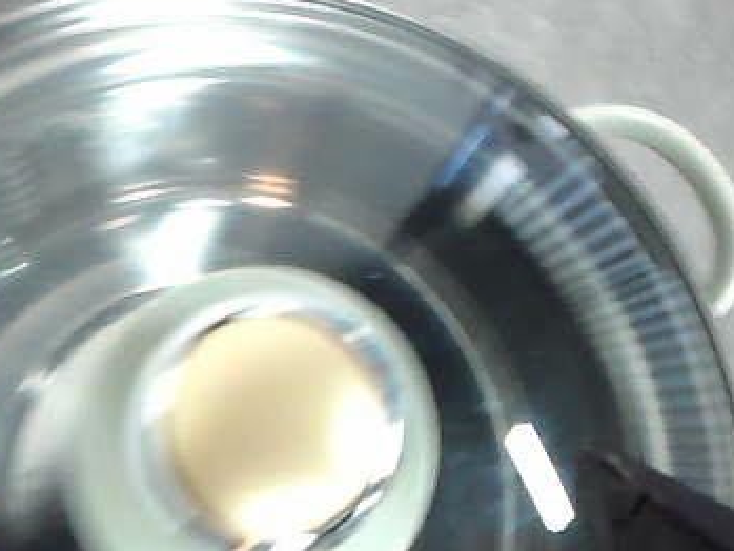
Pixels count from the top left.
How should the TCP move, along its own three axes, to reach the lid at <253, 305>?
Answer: Along the gripper's own axes, the lid at <253, 305> is offset from the fingertips by 0.1 cm left, 0.4 cm up and 5.5 cm forward.
